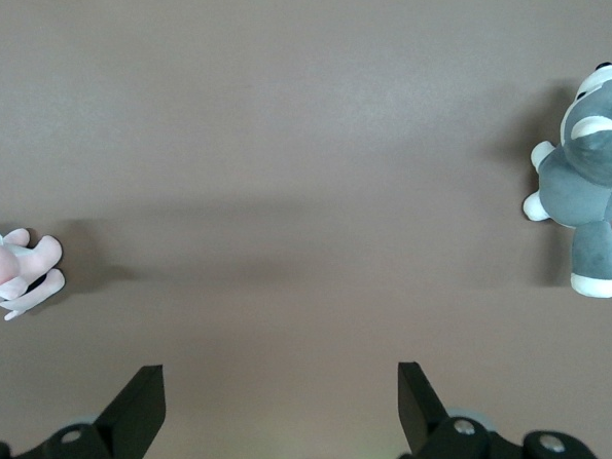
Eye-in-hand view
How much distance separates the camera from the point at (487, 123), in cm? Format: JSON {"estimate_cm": 55.3}
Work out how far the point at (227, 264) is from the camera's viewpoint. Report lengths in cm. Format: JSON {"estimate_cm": 62.2}
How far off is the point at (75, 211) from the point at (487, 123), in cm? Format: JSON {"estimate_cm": 62.9}
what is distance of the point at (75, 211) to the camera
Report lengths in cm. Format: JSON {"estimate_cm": 61.8}
